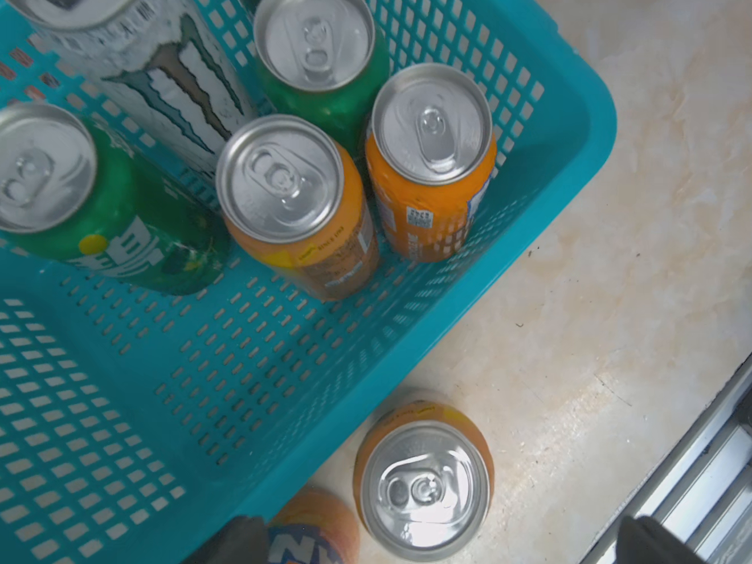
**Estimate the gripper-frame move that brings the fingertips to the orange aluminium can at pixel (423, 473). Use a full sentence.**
Using the gripper's own axes, the move from the fingertips to the orange aluminium can at pixel (423, 473) is 0.002 meters to the left, 0.040 meters down and 0.049 meters forward.

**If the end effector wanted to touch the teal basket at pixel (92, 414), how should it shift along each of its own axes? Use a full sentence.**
Measured from the fingertips in gripper coordinates, the teal basket at pixel (92, 414) lies 0.205 meters to the left, 0.072 meters down and 0.118 meters forward.

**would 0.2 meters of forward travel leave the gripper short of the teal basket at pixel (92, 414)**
Nope

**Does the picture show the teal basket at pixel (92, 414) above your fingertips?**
Yep.

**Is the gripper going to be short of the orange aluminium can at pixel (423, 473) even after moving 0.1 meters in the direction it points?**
Nope

